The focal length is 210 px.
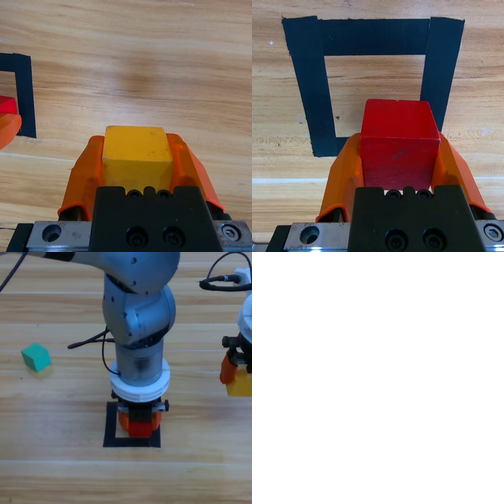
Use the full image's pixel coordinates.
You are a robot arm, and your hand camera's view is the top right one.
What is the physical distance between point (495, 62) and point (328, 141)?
0.130m

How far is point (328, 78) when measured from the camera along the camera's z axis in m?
0.135

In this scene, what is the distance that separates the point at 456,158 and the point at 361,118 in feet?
0.241

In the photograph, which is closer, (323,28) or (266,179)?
(323,28)

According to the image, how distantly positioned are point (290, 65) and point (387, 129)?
0.075 metres

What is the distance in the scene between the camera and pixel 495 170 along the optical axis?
0.184 metres

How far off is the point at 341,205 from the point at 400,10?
0.104 metres

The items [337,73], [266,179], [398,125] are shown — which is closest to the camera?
[398,125]

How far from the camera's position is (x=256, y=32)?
0.120 meters

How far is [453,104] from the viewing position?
0.478ft

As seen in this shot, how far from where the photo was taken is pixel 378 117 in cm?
11.3

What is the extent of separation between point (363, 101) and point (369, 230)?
95 mm

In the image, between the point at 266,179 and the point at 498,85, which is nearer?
the point at 498,85

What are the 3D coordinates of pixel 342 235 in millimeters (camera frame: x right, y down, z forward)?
(-12, 39, 72)

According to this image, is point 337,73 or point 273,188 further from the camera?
point 273,188

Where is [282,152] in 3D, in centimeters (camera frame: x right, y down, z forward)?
(-7.9, 2.2, 17.1)

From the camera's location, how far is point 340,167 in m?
0.104

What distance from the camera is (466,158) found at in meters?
0.175

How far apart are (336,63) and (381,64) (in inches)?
1.10

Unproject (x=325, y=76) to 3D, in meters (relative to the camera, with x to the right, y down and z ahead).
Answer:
(-0.034, -0.032, 0.134)

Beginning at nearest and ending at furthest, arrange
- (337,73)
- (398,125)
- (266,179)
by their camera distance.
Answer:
(398,125), (337,73), (266,179)

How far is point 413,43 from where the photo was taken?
12.2 cm

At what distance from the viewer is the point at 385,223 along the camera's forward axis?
66 mm
